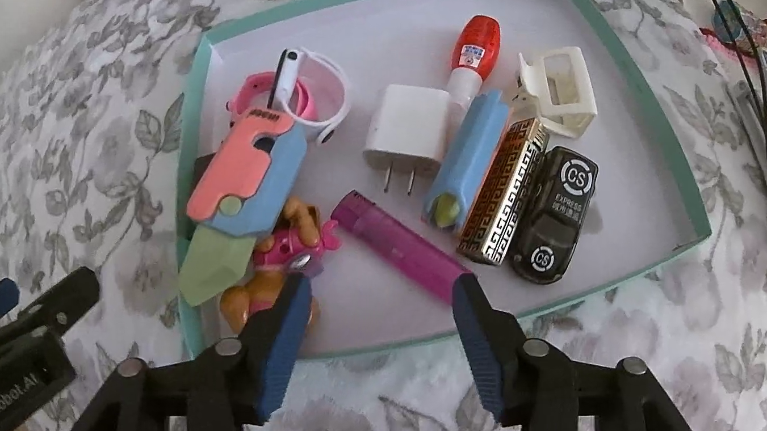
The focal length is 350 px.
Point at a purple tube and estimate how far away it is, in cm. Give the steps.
Position in the image: (399, 243)
Endpoints: (387, 264), (411, 230)
Span in the image = sqrt((411 - 387)^2 + (264 - 230)^2) = 42 px
Actual span ≈ 2.1 cm
Distance = focal length * actual span / span in the image = 350 * 2.1 / 42 = 17.5 cm
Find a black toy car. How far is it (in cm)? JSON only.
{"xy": [556, 214], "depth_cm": 14.9}
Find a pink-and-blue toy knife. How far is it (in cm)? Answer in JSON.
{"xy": [247, 181], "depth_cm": 15.4}
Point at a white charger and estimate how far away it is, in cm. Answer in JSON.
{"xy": [409, 130], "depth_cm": 17.4}
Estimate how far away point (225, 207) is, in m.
0.147
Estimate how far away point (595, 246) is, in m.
0.165
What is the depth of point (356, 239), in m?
0.185
